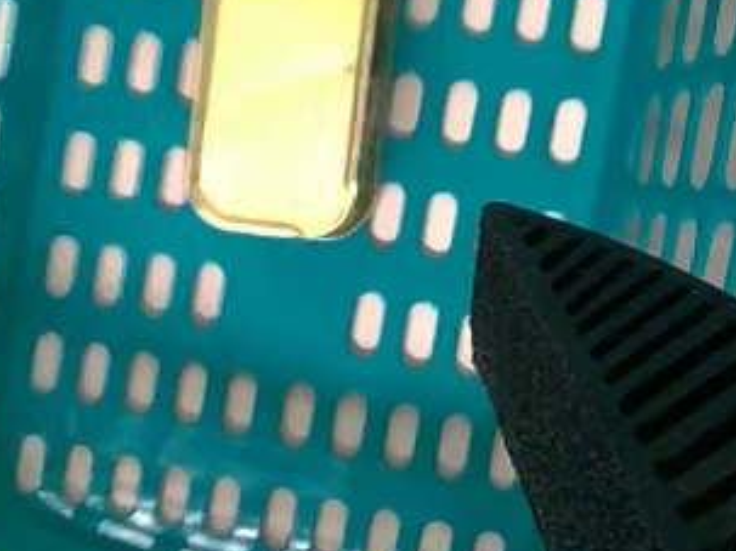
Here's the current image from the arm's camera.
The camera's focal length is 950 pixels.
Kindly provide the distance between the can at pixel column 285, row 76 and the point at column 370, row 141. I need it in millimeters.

37 millimeters.

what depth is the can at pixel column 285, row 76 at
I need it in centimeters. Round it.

27 centimeters.

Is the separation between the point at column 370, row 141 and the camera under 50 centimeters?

Yes.

